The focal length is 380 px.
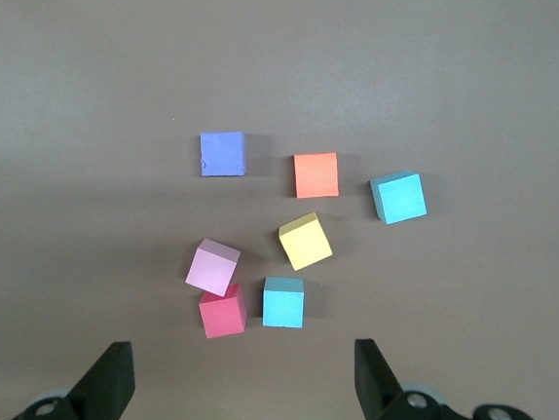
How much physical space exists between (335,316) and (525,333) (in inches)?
12.59

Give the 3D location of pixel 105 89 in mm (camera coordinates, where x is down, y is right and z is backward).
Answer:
(-187, -269, -571)

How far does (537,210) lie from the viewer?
0.60 meters

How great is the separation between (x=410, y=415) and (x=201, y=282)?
496 mm

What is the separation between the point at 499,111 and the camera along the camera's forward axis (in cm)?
56.8

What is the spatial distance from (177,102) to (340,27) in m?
0.27

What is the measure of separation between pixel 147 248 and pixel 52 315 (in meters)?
0.22

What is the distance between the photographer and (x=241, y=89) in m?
0.57

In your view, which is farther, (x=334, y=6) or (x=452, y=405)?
(x=452, y=405)

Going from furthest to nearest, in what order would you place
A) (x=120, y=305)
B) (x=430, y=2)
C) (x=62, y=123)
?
(x=120, y=305) > (x=62, y=123) > (x=430, y=2)

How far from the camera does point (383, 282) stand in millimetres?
625

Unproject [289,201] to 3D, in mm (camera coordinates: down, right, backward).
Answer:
(-14, 16, -602)

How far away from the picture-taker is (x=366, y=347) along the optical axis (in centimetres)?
13.9

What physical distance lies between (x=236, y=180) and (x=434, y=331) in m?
0.42

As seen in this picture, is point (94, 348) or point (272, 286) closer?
point (272, 286)

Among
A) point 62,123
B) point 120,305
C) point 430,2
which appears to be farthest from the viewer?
point 120,305

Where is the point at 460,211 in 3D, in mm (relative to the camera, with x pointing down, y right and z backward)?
(3, 285, -600)

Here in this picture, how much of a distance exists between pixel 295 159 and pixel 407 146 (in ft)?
0.60

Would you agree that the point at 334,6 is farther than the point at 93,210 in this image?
No

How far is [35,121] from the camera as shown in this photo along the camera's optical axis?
58.1 centimetres

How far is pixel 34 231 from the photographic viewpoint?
0.62 m

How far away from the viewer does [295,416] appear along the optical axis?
680mm

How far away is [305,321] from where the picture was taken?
642 millimetres
